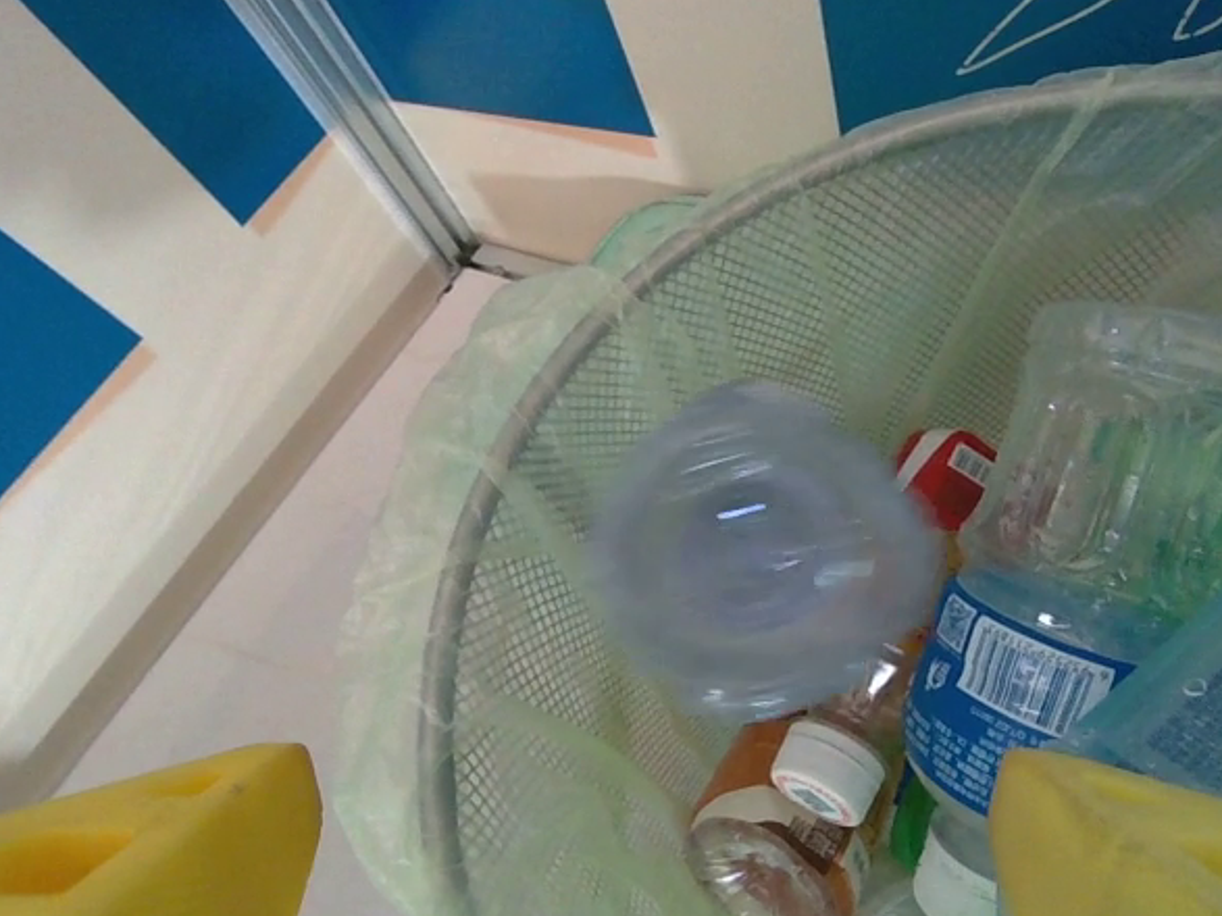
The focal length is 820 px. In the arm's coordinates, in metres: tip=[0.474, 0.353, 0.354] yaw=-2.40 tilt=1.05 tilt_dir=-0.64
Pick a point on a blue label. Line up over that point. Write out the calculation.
Blue label: pixel (1023, 660)
Where the gripper would land: (834, 911)
Error right in the image: about 0.055 m
Error up in the image: about 0.042 m
Image right, in the arm's axes = (cos(yaw), sin(yaw)) = (cos(-2.40), sin(-2.40)) = (-0.737, -0.675)
Image up, in the arm's axes = (-sin(yaw), cos(yaw)) = (0.675, -0.737)
Move = error right * image right + error up * image up = 0.055 * (-0.737, -0.675) + 0.042 * (0.675, -0.737) = (-0.012, -0.068) m
New position = tip + move = (0.474, 0.353) + (-0.012, -0.068) = (0.462, 0.285) m
Distance to move = sqrt((-0.012)^2 + (-0.068)^2) = 0.069 m
Lined up already (within 0.02 m)? 0.069 >= 0.02, so no
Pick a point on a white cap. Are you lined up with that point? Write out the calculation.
White cap: pixel (831, 771)
Where the gripper would land: (834, 911)
Error right in the image: about 0.006 m
Error up in the image: about 0.034 m
Image right, in the arm's axes = (cos(yaw), sin(yaw)) = (cos(-2.40), sin(-2.40)) = (-0.737, -0.675)
Image up, in the arm's axes = (-sin(yaw), cos(yaw)) = (0.675, -0.737)
Move = error right * image right + error up * image up = 0.006 * (-0.737, -0.675) + 0.034 * (0.675, -0.737) = (0.019, -0.029) m
New position = tip + move = (0.474, 0.353) + (0.019, -0.029) = (0.493, 0.324) m
Distance to move = sqrt(0.019^2 + (-0.029)^2) = 0.035 m
Lined up (within 0.02 m)? 0.035 >= 0.02, so no
